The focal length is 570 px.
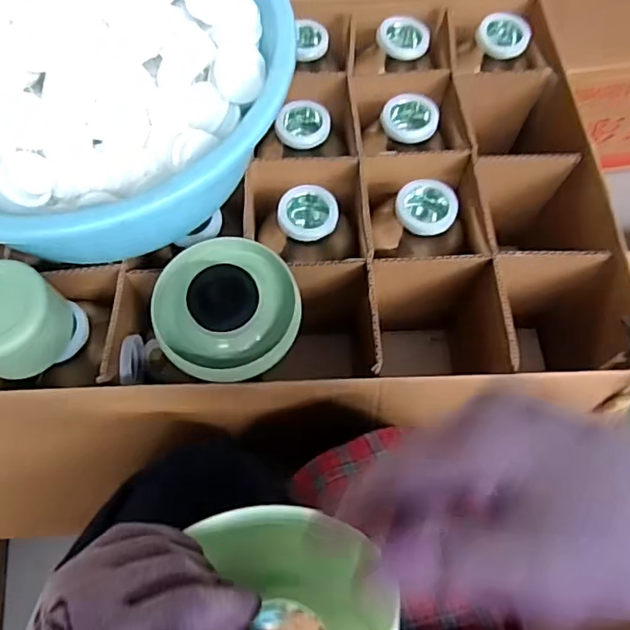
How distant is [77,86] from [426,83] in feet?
1.182

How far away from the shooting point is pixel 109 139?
0.487 m

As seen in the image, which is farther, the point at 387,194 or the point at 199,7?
the point at 387,194

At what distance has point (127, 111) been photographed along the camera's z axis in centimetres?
49.6

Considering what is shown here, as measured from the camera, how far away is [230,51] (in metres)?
0.476

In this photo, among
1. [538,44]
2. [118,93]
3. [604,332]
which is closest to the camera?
[118,93]

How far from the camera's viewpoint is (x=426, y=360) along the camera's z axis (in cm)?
67.2

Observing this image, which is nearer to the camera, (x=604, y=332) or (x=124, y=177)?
(x=124, y=177)

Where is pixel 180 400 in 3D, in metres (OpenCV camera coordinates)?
(-0.115, 0.072, 0.478)

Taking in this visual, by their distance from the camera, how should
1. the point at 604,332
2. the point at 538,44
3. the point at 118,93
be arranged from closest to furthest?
the point at 118,93 → the point at 604,332 → the point at 538,44

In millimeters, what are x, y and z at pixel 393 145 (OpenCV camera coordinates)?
(81, -180, 605)

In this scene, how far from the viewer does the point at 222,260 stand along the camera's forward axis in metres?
0.482

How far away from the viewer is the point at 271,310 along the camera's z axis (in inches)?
19.27

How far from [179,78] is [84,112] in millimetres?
90

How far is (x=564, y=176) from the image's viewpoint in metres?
0.595

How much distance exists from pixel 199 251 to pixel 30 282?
0.447 feet

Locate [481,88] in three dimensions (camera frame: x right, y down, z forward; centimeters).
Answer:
(18.4, -25.6, 64.6)

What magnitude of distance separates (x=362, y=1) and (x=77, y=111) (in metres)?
0.382

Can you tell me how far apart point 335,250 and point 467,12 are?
1.129 feet

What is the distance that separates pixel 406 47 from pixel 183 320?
404 millimetres

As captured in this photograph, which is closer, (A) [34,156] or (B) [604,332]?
(A) [34,156]

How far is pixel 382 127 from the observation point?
0.602 meters

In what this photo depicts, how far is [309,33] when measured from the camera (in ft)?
2.046
